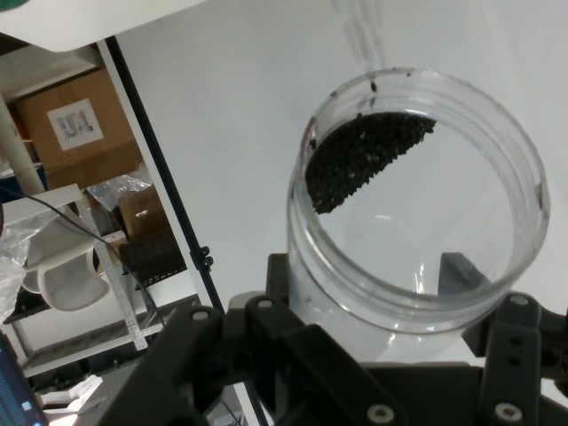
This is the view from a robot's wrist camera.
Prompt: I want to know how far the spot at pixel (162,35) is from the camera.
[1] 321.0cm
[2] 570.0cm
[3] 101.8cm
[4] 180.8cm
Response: [3] 101.8cm

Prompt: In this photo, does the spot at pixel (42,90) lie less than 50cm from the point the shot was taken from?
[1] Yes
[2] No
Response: [2] No

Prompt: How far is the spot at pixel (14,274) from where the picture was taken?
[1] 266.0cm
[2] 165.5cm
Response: [2] 165.5cm

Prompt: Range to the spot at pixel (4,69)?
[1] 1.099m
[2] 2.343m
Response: [1] 1.099m

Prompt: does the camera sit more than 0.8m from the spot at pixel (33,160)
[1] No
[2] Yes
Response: [2] Yes

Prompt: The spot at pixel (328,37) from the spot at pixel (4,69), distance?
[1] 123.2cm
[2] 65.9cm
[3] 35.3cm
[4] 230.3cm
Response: [2] 65.9cm

